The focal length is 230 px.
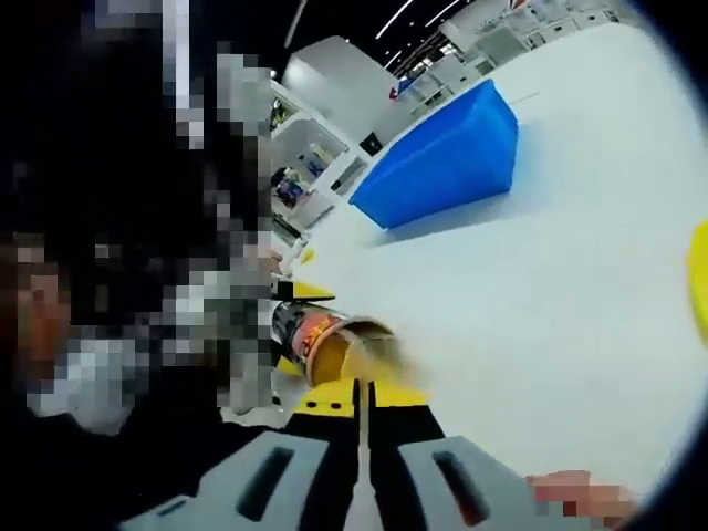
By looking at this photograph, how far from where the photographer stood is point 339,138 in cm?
118.6

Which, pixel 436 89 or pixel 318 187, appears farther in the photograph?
pixel 436 89

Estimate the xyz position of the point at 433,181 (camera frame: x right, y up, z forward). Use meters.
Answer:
(0.068, 0.086, 0.221)

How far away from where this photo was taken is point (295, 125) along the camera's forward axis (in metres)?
1.118

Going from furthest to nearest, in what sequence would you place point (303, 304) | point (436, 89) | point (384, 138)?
point (384, 138) > point (436, 89) > point (303, 304)

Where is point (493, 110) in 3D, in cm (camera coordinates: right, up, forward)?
(13.2, 16.2, 17.5)

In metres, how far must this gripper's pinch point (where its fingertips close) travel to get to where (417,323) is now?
0.059

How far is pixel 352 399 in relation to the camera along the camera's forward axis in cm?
8.0

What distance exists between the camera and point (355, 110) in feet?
7.779

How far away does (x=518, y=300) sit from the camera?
117mm

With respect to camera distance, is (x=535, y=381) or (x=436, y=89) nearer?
(x=535, y=381)

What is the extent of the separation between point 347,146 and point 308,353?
1310 millimetres

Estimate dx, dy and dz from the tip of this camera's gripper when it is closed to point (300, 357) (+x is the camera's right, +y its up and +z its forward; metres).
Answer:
(-0.056, -0.006, 0.015)

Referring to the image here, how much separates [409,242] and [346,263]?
16.9 cm

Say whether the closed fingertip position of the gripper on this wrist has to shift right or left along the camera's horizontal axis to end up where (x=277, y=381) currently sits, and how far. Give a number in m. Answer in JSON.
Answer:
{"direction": "left", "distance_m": 0.158}

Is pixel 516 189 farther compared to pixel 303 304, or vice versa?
pixel 303 304

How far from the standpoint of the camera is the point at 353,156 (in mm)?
1230

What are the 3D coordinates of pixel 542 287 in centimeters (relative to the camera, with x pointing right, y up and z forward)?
(10.1, -1.2, 10.6)

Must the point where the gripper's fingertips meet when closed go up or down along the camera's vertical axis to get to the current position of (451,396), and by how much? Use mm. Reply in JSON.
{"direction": "down", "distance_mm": 19}

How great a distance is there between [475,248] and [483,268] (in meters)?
0.027

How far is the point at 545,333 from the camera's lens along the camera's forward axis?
90 millimetres

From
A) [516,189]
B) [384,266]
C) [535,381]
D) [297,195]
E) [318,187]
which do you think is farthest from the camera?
[297,195]

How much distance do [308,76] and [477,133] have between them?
3.172 meters

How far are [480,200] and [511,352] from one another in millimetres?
159

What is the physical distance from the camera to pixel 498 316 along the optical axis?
12.2 cm

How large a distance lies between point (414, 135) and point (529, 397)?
15.30 inches

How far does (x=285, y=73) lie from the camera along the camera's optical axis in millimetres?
2235
